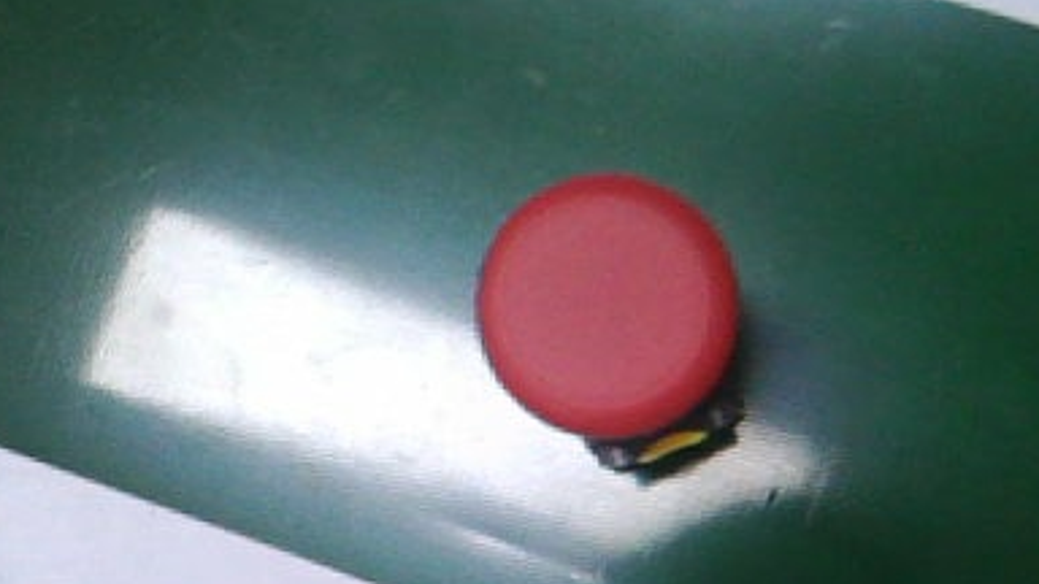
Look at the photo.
Input: Could you estimate how far the red button is from the camera? Roughly is fine.
Output: 0.18 m
Input: Wider than 0.015 m? I mean the red button. Yes or no?
Output: yes
